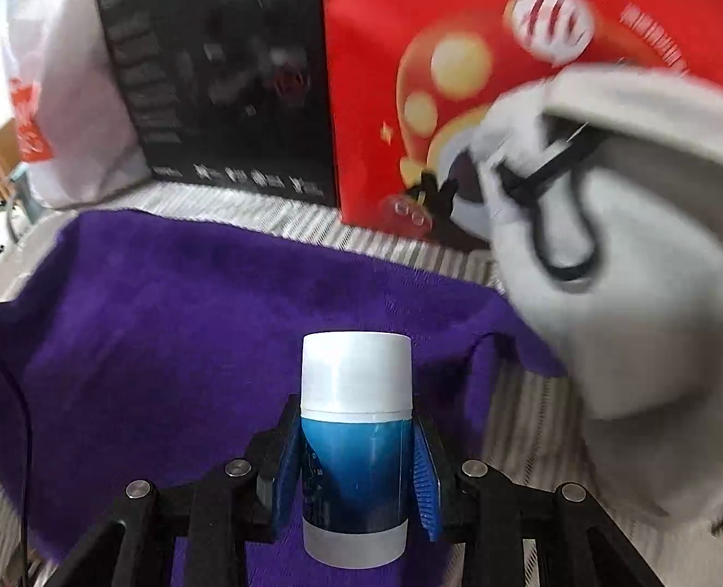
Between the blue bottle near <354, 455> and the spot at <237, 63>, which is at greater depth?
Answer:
the spot at <237, 63>
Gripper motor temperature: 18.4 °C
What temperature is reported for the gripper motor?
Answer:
The reported gripper motor temperature is 18.4 °C.
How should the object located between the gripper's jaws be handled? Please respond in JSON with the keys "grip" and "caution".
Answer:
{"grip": "Hold it firmly but gently around its sides.", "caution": "Avoid squeezing it hard enough to deform it, and keep it upright."}
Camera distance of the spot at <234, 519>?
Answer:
approximately 5.8 cm
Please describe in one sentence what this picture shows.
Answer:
A black gripper has its jaws on either side of a blue container with a white top, above a purple cloth, with a black box, a red printed package and pale fabric nearby.
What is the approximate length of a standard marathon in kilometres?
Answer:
A standard marathon is approximately 42.2 kilometres long.
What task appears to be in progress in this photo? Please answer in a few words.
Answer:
Grasping a blue and white container.
